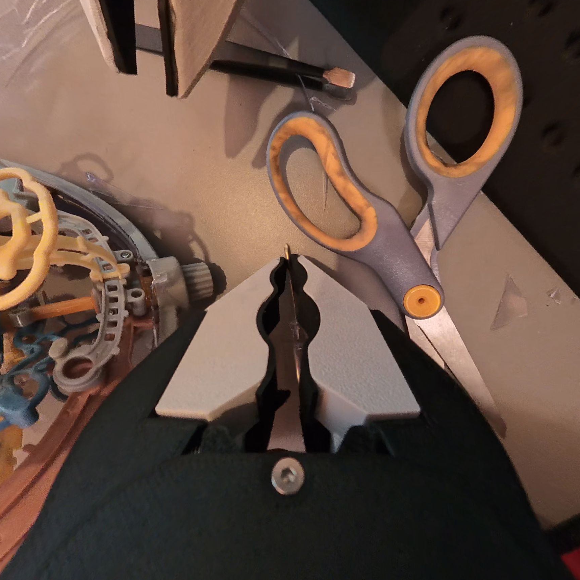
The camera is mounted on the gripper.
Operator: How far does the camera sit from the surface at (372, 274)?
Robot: 0.150 meters
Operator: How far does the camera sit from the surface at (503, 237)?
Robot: 0.140 meters
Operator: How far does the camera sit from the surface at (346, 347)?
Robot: 0.081 meters
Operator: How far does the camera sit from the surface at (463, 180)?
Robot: 0.115 meters
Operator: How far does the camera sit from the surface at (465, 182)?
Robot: 0.115 meters
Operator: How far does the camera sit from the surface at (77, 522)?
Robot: 0.047 meters
